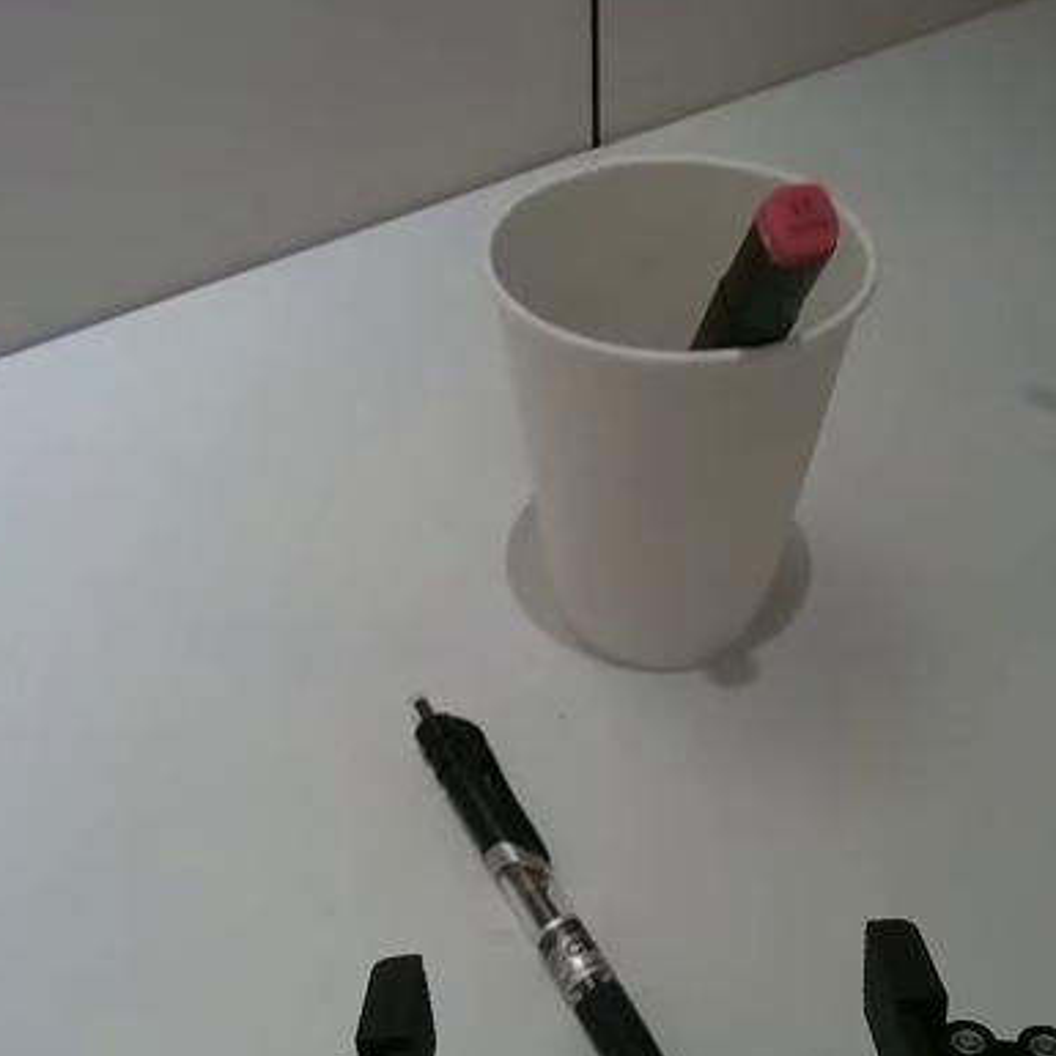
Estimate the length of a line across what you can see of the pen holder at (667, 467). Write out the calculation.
Real span ≈ 12.5 cm
Edges: (563, 613), (718, 159)
Apparent span = sqrt((718 - 563)^2 + (613 - 159)^2) = 480 px
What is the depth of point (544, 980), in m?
0.248
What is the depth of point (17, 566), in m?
0.328
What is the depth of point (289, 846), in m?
0.266
